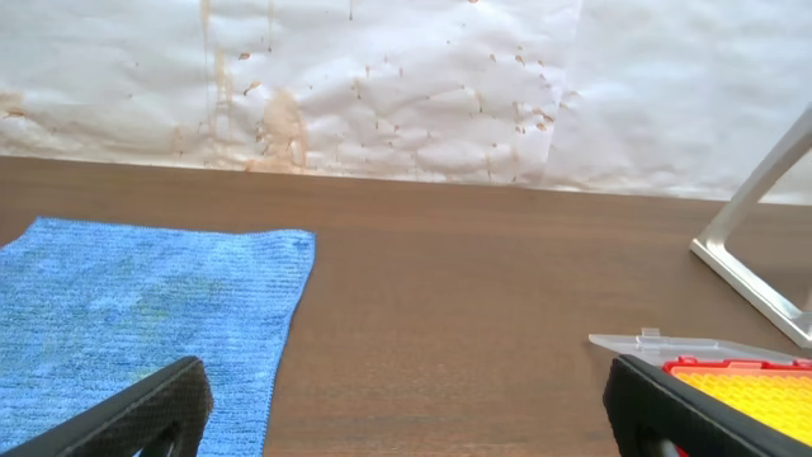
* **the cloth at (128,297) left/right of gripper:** left
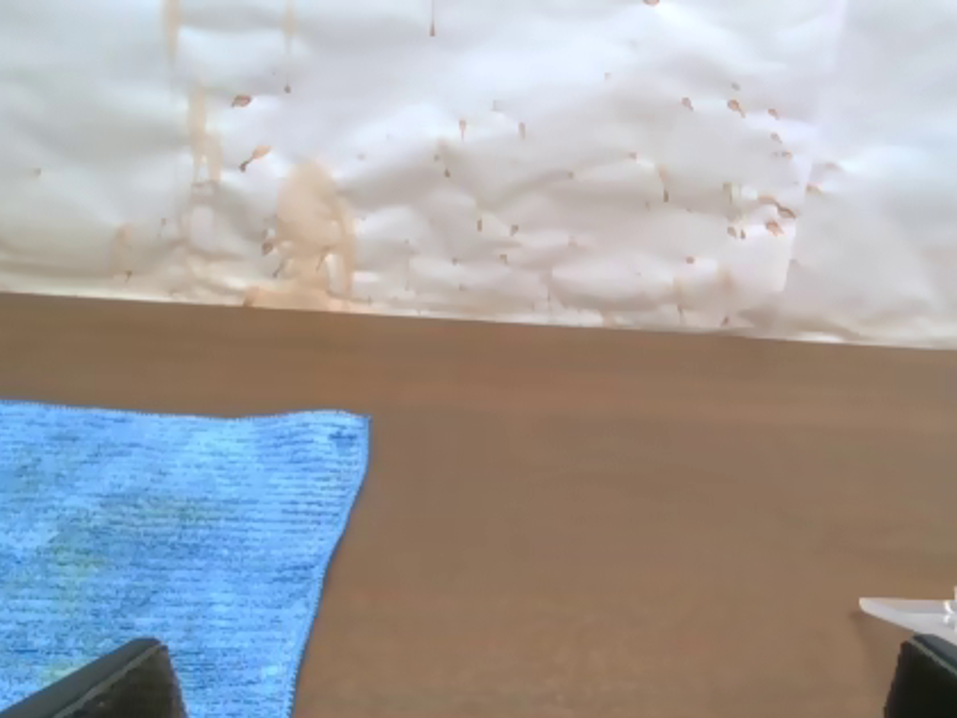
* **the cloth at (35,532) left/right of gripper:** left
